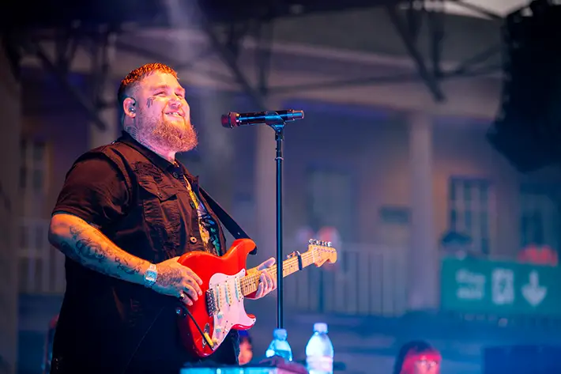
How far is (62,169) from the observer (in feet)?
91.2

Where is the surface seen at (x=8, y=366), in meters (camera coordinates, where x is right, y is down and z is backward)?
(-3.39, 2.23, -16.93)

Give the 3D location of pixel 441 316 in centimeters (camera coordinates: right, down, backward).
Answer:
(252, 203, -2130)

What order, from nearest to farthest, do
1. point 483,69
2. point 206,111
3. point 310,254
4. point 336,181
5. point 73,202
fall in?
1. point 73,202
2. point 310,254
3. point 483,69
4. point 206,111
5. point 336,181

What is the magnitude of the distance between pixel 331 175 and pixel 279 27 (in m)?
6.12

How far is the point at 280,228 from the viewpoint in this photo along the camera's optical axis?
24.3 ft

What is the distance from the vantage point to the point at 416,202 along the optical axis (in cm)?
2842

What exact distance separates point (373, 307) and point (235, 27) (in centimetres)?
647

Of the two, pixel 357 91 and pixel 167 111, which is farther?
pixel 357 91

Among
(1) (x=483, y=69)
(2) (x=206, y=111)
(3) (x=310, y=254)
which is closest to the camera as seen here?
(3) (x=310, y=254)

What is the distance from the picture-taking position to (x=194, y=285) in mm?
6405

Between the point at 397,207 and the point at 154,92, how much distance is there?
26.0m

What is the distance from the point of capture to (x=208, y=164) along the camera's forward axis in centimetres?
2653

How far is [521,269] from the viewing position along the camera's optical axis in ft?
70.7

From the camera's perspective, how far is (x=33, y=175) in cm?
2767

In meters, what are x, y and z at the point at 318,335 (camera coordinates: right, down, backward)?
(0.26, 1.02, -9.33)

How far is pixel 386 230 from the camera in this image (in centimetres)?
3238

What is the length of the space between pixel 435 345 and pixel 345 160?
46.0 feet

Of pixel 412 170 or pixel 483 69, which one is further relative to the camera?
pixel 412 170

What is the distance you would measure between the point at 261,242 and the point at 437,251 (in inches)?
238

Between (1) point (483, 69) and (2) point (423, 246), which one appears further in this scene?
(2) point (423, 246)

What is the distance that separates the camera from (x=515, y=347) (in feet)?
37.1

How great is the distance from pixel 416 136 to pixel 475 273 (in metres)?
8.02
